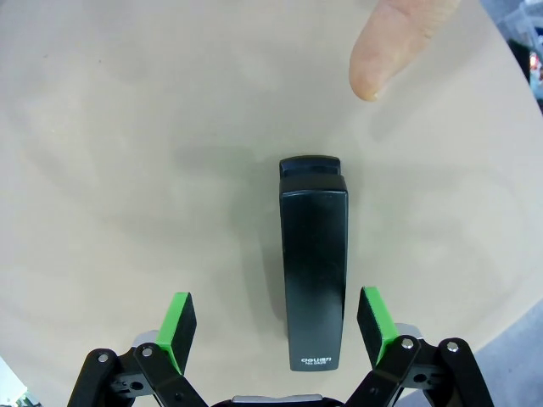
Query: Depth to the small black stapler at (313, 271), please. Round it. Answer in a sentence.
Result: The small black stapler at (313, 271) appears at a camera distance of 13 cm.
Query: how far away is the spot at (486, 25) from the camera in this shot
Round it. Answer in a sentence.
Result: From the lens, the spot at (486, 25) is about 13 cm away.
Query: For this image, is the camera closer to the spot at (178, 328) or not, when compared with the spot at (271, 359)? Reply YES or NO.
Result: YES
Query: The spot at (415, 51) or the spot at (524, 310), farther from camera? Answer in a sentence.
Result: In terms of distance to the camera, between the spot at (415, 51) and the spot at (524, 310) the larger belongs to the spot at (524, 310).
